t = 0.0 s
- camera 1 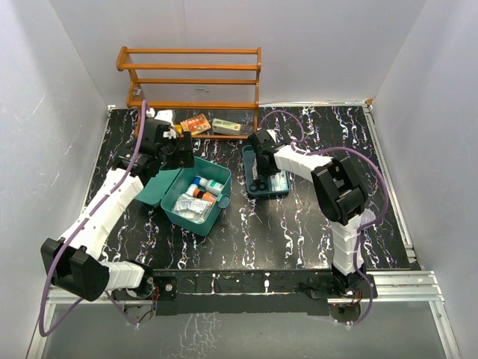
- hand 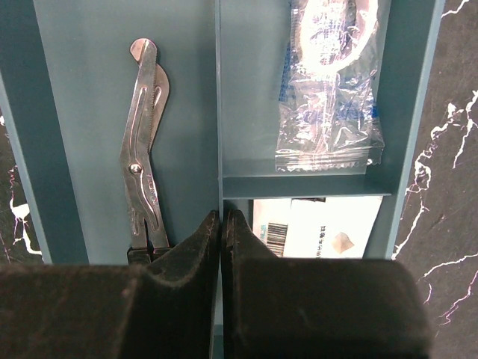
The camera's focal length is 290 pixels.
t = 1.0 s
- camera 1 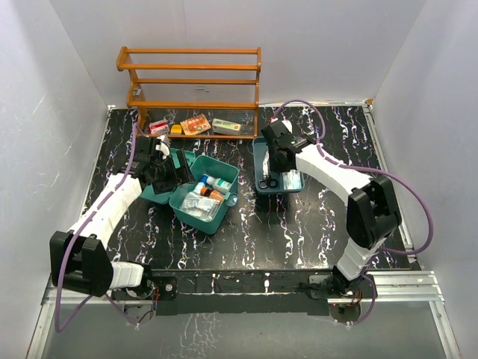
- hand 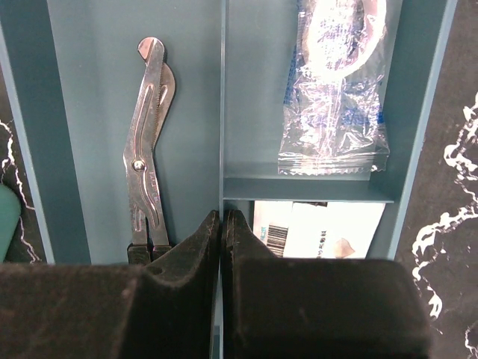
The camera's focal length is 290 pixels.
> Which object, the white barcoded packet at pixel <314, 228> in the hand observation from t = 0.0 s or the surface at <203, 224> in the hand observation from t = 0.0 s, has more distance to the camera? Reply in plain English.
The more distant is the white barcoded packet at pixel <314, 228> in the hand observation from t = 0.0 s.
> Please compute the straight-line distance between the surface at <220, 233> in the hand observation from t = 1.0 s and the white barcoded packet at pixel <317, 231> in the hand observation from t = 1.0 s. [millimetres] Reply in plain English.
About 54 mm apart.
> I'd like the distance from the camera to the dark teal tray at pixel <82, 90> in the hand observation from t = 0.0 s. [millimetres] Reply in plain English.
Roughly 127 mm from the viewpoint.
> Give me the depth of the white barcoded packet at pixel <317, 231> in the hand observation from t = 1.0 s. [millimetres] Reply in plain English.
The depth is 151 mm.
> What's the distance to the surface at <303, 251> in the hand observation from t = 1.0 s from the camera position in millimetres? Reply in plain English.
Maybe 156 mm.
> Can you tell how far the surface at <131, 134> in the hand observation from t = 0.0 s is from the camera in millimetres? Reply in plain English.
About 133 mm.
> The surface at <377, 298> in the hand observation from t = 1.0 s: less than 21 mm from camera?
No.
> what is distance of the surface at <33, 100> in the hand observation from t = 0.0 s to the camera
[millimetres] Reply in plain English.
118 mm.
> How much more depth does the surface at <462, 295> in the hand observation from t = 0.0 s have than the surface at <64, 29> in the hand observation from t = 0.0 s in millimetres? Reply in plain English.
Just about 64 mm.
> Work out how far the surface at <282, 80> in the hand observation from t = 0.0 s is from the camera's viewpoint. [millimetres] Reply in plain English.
The depth is 128 mm.
